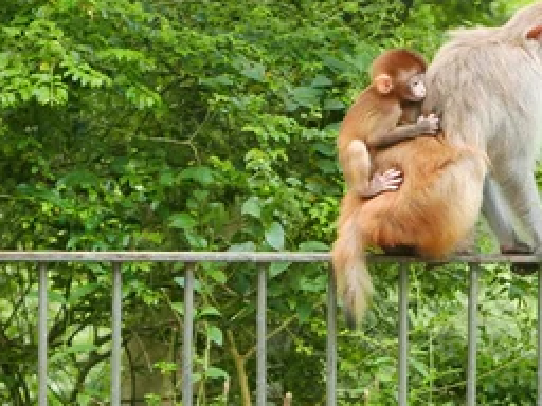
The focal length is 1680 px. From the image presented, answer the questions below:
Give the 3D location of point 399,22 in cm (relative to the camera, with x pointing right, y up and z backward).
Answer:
(56, 80, -738)

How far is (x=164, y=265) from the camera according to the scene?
6363 millimetres

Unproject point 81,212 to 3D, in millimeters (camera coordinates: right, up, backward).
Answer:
(-668, -32, -6045)

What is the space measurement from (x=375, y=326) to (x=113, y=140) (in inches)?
49.8

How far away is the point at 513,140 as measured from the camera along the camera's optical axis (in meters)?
4.94

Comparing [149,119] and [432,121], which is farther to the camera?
[149,119]

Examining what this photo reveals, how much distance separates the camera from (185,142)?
6.47m

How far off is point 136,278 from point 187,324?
2.30 meters

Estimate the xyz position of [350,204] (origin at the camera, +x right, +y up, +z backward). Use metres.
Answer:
(0.23, 0.00, -4.82)

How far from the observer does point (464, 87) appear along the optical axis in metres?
4.85

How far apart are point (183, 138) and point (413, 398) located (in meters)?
1.39

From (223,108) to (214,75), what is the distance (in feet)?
0.98

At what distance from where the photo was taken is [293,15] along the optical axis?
6873mm

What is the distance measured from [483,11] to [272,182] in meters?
5.82

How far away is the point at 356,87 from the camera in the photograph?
21.1ft

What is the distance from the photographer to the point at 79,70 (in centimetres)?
589

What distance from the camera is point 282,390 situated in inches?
268

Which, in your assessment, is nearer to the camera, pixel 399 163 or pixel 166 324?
pixel 399 163

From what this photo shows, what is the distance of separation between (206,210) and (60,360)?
1.04 meters

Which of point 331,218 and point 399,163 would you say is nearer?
point 399,163

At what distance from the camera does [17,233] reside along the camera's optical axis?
6.57 metres
